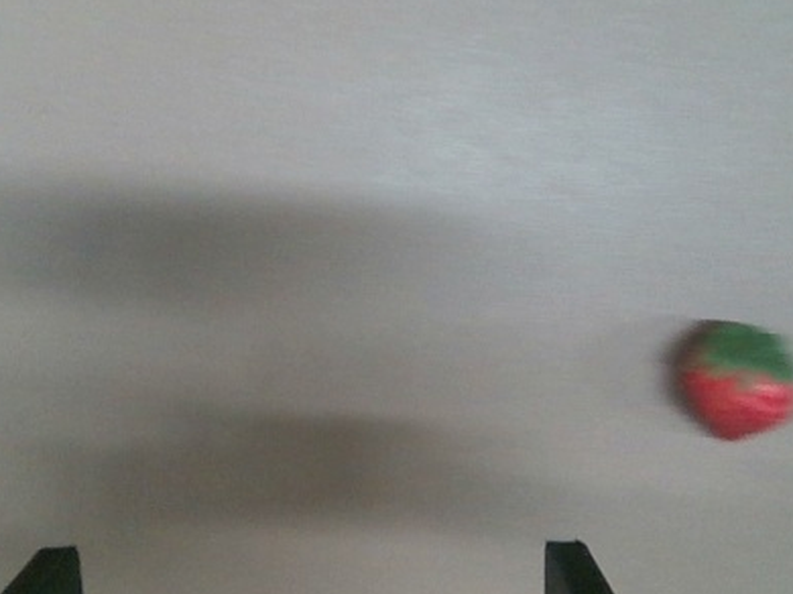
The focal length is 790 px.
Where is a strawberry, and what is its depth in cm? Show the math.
Location: (739, 379)
Endpoints: (711, 324), (764, 429)
Apparent size = sqrt((764 - 711)^2 + (429 - 324)^2) = 118 px
True size ≈ 3.3 cm
Depth = focal length * true size / apparent size = 790 * 3.3 / 118 = 22.1 cm
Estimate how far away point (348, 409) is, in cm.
24.0
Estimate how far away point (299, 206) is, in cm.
23.4
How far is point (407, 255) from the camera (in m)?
0.23
